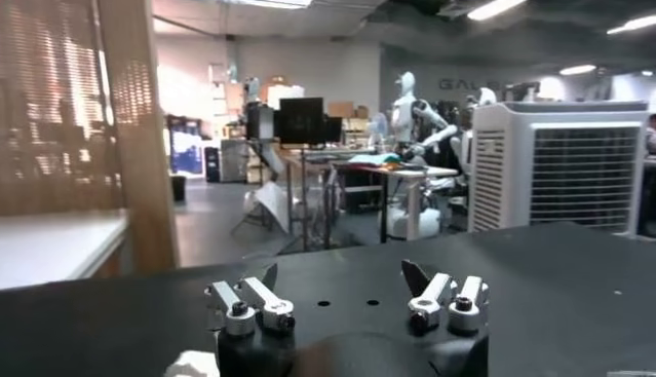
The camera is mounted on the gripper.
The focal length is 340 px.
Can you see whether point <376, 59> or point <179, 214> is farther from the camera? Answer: My answer is point <376, 59>.
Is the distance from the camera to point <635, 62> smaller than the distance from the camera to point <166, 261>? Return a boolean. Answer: false
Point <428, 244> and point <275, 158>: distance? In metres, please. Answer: Approximately 3.41 m.
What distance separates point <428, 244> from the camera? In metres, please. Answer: It's 0.73 m away.
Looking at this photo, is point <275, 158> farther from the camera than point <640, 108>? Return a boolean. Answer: true
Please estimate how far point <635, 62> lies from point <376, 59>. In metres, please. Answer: The distance is about 4.61 m.
